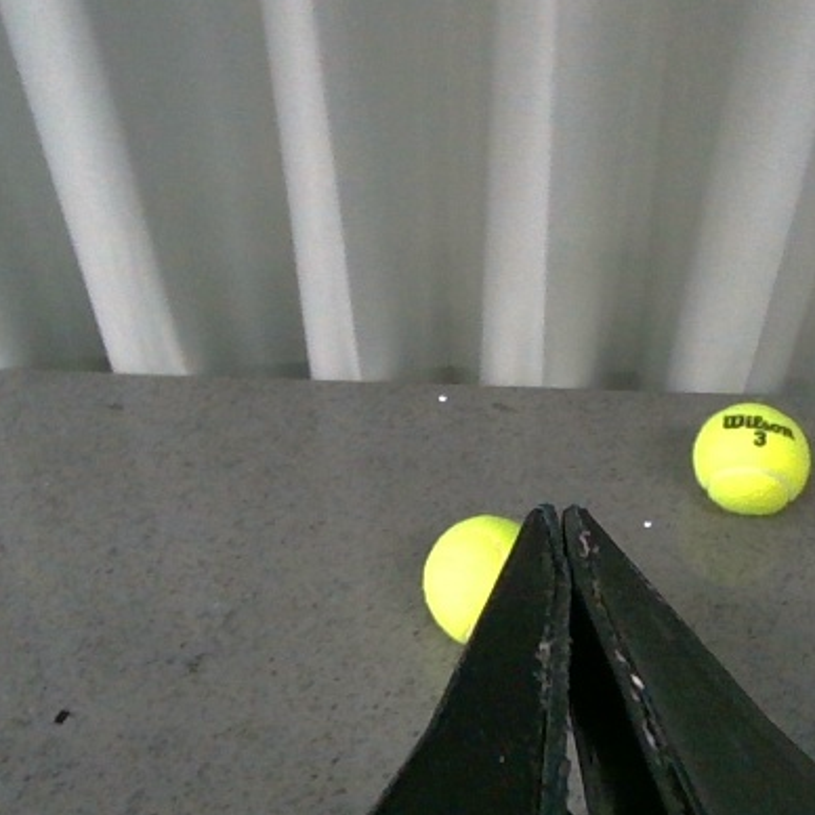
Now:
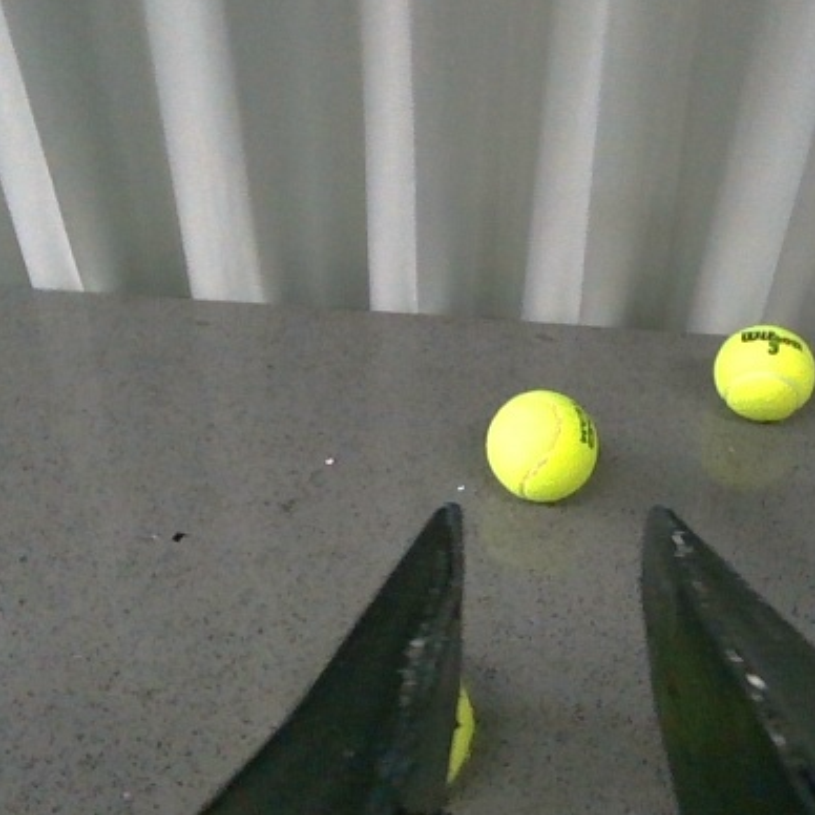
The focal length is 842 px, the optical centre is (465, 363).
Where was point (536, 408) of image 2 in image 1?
[477, 544]
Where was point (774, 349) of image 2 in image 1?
[760, 439]
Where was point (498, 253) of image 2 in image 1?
[449, 310]
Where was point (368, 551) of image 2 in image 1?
[284, 727]
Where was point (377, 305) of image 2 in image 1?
[316, 372]
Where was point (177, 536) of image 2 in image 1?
[60, 716]
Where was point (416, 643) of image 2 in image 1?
on the gripper
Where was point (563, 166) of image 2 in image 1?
[516, 219]
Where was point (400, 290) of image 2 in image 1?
[339, 355]
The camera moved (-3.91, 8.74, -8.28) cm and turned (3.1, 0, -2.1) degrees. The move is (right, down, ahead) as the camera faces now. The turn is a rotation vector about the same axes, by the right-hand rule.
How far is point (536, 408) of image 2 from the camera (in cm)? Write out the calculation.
In image 1: (477, 544)
Lens distortion: small
With the camera's turn undone = (477, 544) rotated by (-3.1, 0, 2.1) degrees = (470, 593)
Parallax in y = 593 - 408 = 185 px
Pixels from centre = 593 - 363 = 230 px
Depth = (focal length * move down - pixels from centre * move ahead) / parallax = (842 * 8.74 - 230 * (-8.28)) / 185 = (7359.08 - (-1904.4)) / 185 = 9263.48 / 185 = 50.1 cm
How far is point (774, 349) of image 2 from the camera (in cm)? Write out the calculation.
In image 1: (760, 439)
Lens distortion: small
With the camera's turn undone = (760, 439) rotated by (-3.1, 0, 2.1) degrees = (758, 496)
Parallax in y = 496 - 349 = 147 px
Pixels from centre = 496 - 363 = 133 px
Depth = (focal length * move down - pixels from centre * move ahead) / parallax = (842 * 8.74 - 133 * (-8.28)) / 147 = (7359.08 - (-1101.24)) / 147 = 8460.32 / 147 = 57.6 cm
